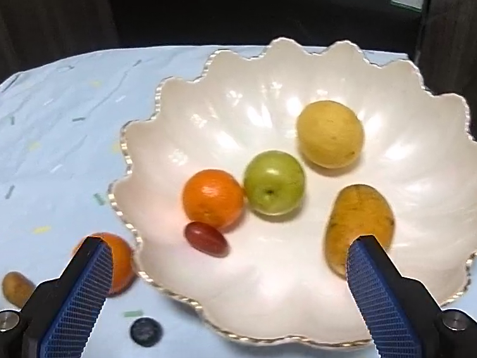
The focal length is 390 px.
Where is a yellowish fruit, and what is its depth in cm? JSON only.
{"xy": [330, 133], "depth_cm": 29.4}
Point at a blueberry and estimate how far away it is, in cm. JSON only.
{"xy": [144, 331], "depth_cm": 23.3}
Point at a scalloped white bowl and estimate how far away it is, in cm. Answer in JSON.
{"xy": [274, 291], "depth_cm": 25.1}
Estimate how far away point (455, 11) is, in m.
0.424
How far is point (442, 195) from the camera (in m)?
0.272
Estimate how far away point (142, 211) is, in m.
0.265
